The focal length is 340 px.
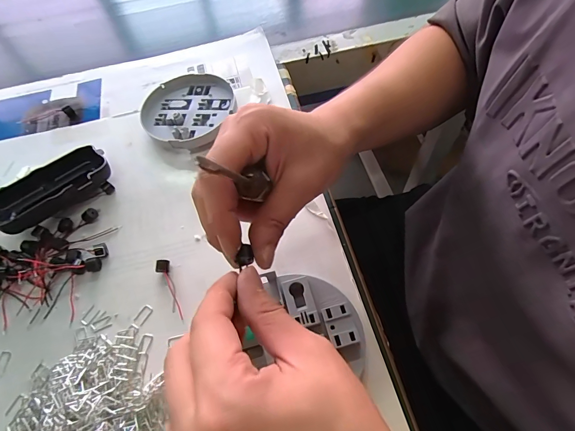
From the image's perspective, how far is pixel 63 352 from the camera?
273 mm

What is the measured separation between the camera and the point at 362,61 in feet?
1.509

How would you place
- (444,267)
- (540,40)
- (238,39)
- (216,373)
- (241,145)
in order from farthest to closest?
(238,39) > (444,267) > (540,40) > (241,145) > (216,373)

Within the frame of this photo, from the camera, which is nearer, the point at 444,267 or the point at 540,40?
the point at 540,40

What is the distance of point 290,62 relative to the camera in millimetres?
435

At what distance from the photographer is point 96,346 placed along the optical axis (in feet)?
0.888

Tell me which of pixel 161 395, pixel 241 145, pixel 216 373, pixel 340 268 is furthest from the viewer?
pixel 340 268

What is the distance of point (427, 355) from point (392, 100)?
0.267 metres

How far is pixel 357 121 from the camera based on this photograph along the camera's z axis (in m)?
0.251

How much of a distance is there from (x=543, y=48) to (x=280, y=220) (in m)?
0.195

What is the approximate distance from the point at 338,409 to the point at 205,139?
0.287 m

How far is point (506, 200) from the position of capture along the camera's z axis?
24.2 cm

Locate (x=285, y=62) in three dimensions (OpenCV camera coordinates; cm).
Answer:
(-0.2, -19.5, 43.4)

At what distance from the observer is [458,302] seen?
0.315m

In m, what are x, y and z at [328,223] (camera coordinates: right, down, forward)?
(0.038, 0.008, 0.311)

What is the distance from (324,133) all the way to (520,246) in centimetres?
15.6

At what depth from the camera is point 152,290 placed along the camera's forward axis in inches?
11.63

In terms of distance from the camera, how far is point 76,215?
13.19 inches

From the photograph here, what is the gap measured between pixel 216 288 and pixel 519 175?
0.210 metres

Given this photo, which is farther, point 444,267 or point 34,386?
point 444,267

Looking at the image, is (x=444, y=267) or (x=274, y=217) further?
(x=444, y=267)

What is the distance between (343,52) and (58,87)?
1.221 feet

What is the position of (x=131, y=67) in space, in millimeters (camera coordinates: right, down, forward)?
(-205, -195, 447)
